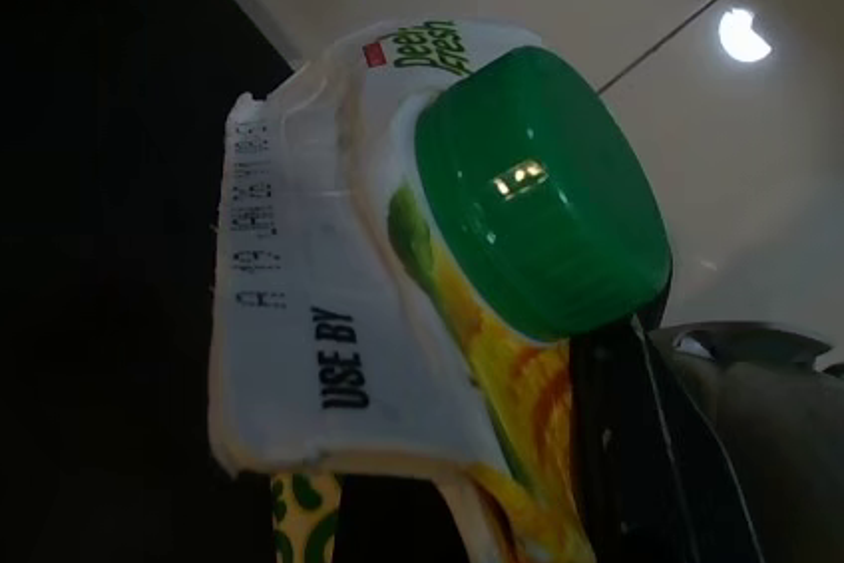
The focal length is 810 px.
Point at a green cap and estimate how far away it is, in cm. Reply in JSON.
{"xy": [538, 193], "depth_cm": 6.8}
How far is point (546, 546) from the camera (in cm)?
6.5
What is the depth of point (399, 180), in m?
0.073
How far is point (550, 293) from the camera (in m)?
0.071
